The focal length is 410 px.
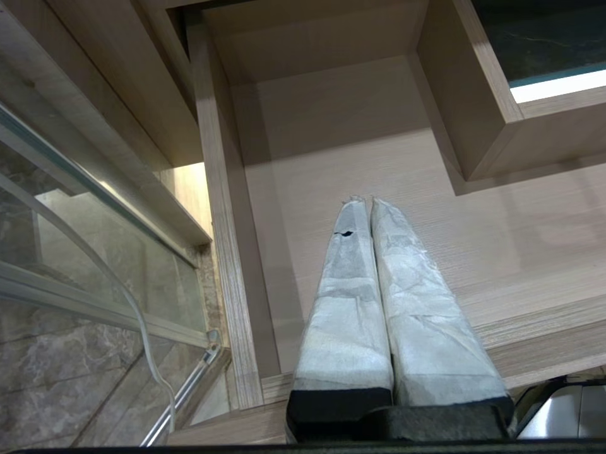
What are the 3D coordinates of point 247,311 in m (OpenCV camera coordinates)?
(-0.041, 0.063, 0.302)

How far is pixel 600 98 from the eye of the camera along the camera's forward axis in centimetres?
34.8

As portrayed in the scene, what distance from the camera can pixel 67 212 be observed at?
350 mm

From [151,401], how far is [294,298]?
0.340 meters

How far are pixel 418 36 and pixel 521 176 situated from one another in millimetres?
214

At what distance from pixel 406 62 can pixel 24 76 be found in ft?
1.346

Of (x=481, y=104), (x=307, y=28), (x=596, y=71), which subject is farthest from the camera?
(x=596, y=71)

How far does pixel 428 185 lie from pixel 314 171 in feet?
0.433

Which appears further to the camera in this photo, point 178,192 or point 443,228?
point 178,192

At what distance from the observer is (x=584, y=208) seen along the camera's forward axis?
1.423 feet

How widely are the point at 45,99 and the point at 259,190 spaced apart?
0.213m

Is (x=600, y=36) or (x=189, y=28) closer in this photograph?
(x=189, y=28)

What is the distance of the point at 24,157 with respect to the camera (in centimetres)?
31.3

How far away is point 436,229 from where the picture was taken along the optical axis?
0.437m

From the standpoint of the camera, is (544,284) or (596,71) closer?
(544,284)

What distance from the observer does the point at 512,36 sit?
57.8cm

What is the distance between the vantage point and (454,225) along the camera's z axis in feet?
1.436

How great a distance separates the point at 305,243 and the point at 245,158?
129mm

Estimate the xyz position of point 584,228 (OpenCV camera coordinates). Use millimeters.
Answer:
(313, 2, 425)

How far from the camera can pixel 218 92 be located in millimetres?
395

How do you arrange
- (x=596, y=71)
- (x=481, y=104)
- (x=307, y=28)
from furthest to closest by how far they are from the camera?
(x=596, y=71) > (x=307, y=28) > (x=481, y=104)

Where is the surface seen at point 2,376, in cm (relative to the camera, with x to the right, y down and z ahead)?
(-45.5, 22.9, 64.5)

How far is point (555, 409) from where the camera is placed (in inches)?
14.90
